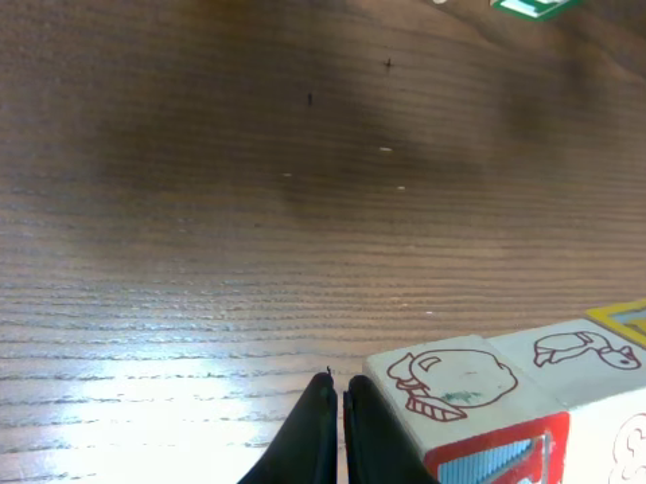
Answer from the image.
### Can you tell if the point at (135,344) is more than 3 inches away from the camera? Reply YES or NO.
YES

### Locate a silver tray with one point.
I can't answer that: there isn't a silver tray in the photo.

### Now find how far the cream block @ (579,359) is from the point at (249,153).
Taking depth into account, the point at (249,153) and the cream block @ (579,359) are 5 inches apart.

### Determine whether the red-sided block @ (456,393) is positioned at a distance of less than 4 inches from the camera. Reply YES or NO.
YES

